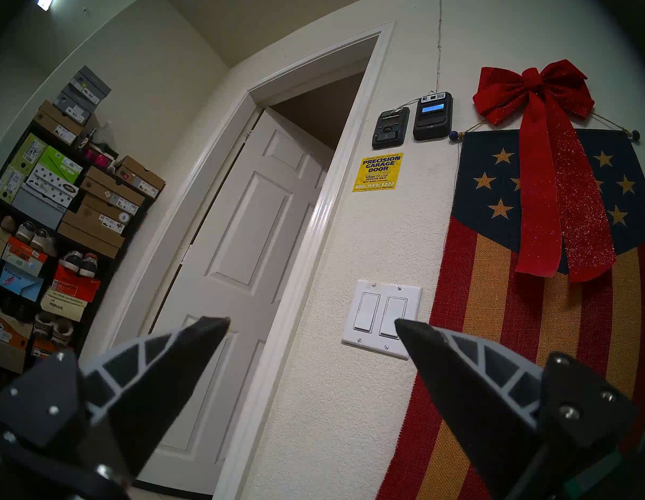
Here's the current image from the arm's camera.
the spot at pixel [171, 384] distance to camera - 7 centimeters
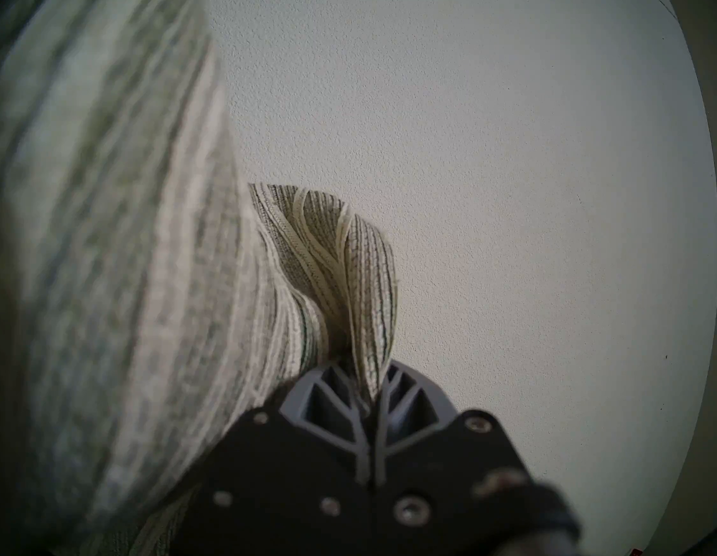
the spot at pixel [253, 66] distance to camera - 32 centimeters
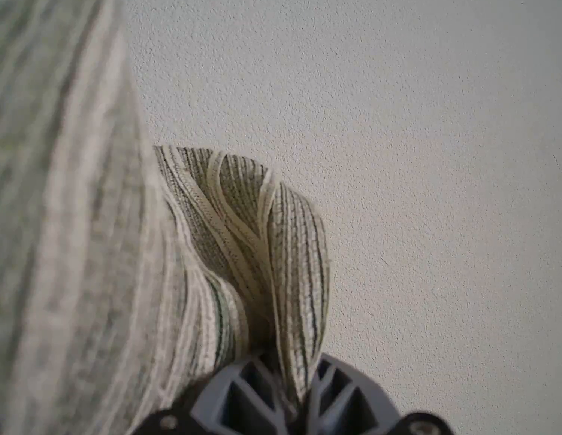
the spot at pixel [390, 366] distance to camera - 43 centimeters
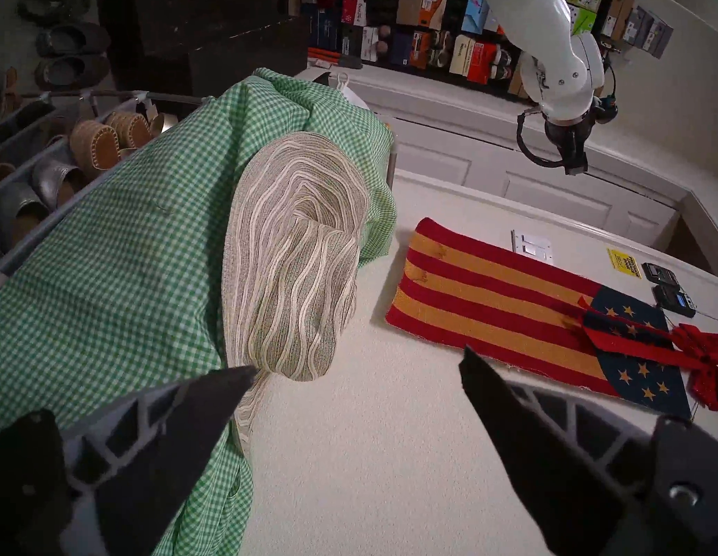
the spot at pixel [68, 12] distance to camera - 69 centimeters
